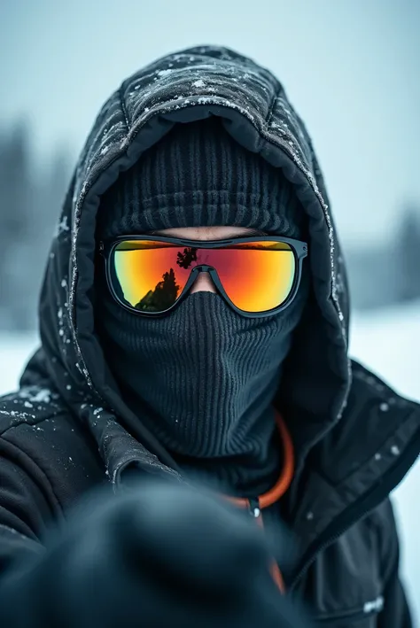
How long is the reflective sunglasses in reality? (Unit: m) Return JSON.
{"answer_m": 0.139}

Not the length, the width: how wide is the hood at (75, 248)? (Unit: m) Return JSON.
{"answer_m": 0.216}

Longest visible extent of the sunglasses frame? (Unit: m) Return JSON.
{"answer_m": 0.142}

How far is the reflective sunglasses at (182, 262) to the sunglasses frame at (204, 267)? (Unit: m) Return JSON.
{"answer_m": 0.016}

